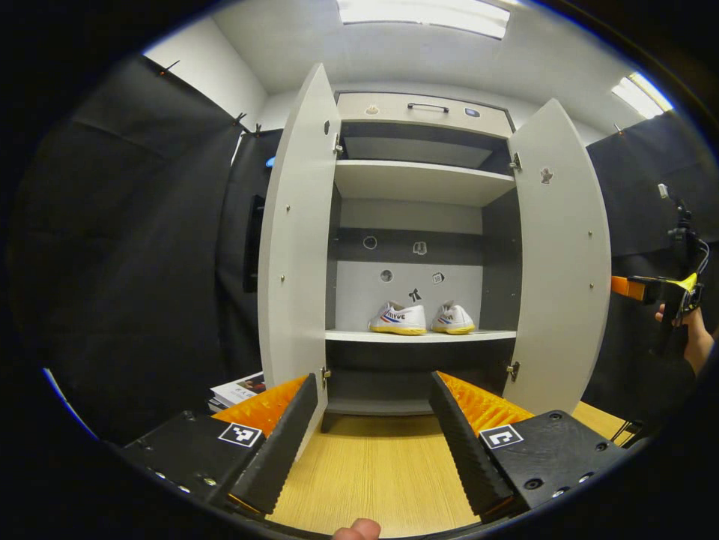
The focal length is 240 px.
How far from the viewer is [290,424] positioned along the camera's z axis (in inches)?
3.48

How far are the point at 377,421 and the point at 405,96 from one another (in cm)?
103.7

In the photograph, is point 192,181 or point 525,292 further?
point 192,181

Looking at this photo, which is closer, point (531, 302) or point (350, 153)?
point (531, 302)

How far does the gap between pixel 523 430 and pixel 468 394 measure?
5.0 centimetres

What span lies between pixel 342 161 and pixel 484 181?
360 mm

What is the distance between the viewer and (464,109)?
48.7 centimetres

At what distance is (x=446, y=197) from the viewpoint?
677mm

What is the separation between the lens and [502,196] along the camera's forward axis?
0.561m

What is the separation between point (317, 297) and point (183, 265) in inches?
26.79

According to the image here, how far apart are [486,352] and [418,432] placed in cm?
32.2

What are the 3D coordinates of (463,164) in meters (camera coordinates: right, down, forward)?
(0.344, -0.410, 0.685)

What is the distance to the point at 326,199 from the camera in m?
0.474

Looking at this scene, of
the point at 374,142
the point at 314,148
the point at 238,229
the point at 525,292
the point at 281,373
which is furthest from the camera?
the point at 238,229

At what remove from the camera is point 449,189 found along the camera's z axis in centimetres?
61.0

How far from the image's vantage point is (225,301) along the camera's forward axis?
92.5 centimetres

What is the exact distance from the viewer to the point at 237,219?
95.5 cm

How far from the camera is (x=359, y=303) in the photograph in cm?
74.2

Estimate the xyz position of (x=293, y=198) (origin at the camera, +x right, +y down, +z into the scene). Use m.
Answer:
(-0.087, -0.106, 0.294)

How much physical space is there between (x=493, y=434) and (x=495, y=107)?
819mm

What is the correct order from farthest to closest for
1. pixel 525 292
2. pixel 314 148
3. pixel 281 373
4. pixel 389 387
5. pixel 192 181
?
pixel 192 181
pixel 389 387
pixel 525 292
pixel 314 148
pixel 281 373

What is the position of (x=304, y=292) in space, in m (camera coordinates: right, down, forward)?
(-0.085, 0.038, 0.360)

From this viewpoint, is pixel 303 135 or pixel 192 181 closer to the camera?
pixel 303 135
